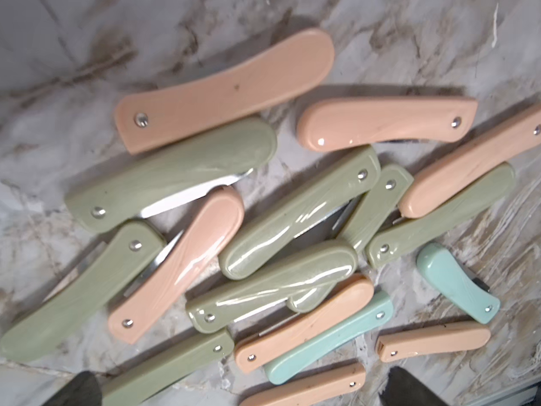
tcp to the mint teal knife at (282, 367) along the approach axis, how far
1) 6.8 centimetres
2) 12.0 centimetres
1)
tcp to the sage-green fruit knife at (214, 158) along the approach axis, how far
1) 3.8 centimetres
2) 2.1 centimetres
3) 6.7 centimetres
3)
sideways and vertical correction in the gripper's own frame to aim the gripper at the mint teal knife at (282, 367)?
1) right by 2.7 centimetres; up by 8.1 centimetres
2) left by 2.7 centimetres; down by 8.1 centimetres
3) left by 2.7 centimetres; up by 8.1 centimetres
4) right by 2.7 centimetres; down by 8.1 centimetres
4)
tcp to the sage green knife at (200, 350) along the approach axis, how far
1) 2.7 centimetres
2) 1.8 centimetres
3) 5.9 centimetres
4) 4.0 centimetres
3)
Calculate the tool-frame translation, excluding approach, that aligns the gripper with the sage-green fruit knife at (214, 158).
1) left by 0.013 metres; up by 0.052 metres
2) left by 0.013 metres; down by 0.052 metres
1)
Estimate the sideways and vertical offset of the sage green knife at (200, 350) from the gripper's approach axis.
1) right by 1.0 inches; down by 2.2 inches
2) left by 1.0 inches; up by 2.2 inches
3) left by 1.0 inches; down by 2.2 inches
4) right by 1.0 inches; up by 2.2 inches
3)
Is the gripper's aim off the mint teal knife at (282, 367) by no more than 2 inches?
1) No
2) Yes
1)
